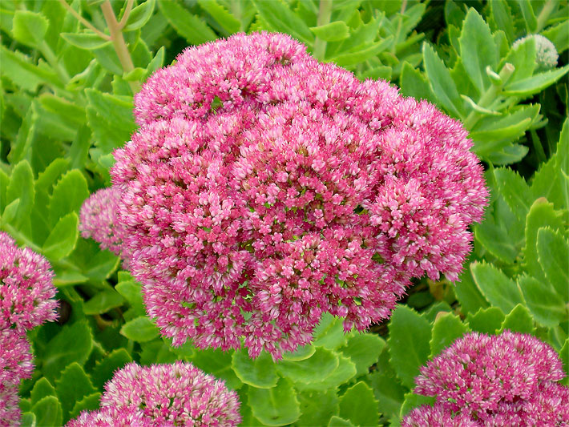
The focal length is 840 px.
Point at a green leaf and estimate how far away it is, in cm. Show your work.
Pixel: (408, 343)
Edges: (408, 307), (409, 388)
Size in the image = √((409 - 408)² + (388 - 307)²) = 81 px
True size ≈ 3.8 cm
Distance from the camera = focal length · true size / size in the image = 840 · 3.8 / 81 = 39.4 cm
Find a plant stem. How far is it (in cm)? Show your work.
Pixel: (490, 95)
Edges: (466, 127), (512, 65)
Size in the image = √((512 - 466)² + (127 - 65)²) = 77 px
True size ≈ 4.0 cm
Distance from the camera = focal length · true size / size in the image = 840 · 4.0 / 77 = 43.6 cm
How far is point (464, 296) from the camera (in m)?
0.425
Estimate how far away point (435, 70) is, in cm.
42.4
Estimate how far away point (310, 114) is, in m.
0.350
